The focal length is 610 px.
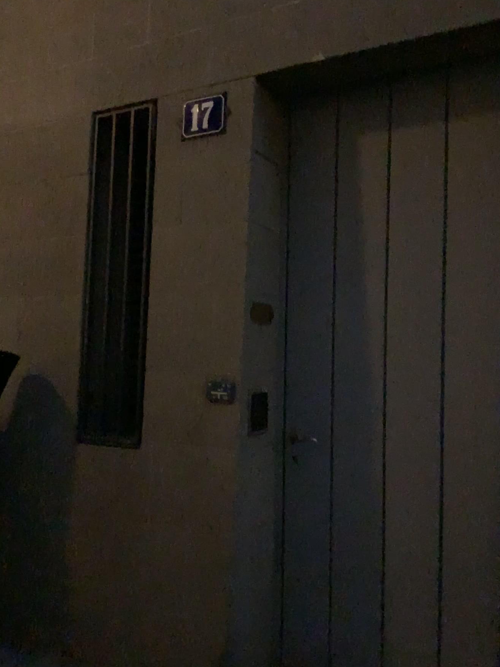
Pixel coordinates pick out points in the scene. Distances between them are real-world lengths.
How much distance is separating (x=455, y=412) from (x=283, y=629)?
1.11 m

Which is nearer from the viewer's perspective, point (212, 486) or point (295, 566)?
point (212, 486)

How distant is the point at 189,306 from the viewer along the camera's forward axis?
7.76 feet

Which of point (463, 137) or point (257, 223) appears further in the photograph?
point (257, 223)

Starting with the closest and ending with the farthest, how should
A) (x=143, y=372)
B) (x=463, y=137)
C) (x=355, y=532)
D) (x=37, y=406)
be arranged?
1. (x=463, y=137)
2. (x=355, y=532)
3. (x=143, y=372)
4. (x=37, y=406)

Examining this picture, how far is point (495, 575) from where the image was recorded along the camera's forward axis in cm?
206

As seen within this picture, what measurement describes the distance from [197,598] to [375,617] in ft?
2.17

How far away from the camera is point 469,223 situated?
83.6 inches

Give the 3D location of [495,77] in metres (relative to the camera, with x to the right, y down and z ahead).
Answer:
(0.84, -0.88, 2.09)

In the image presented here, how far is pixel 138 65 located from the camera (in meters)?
2.58

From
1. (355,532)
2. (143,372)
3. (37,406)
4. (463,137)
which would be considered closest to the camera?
(463,137)

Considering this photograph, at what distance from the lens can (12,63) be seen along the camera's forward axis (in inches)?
117

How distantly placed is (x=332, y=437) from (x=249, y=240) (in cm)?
82

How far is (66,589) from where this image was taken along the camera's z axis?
8.44 feet

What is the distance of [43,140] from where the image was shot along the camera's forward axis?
284cm

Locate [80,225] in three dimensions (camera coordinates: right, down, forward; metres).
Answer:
(-0.74, -0.47, 2.67)

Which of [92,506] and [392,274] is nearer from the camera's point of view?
[392,274]

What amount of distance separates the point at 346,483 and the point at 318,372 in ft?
1.44

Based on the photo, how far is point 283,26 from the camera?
2254 millimetres

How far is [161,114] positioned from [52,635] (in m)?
2.24

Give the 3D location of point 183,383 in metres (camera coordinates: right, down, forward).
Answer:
(-0.26, 0.19, 2.35)

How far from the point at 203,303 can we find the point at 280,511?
883mm

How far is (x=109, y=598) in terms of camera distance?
8.04 ft
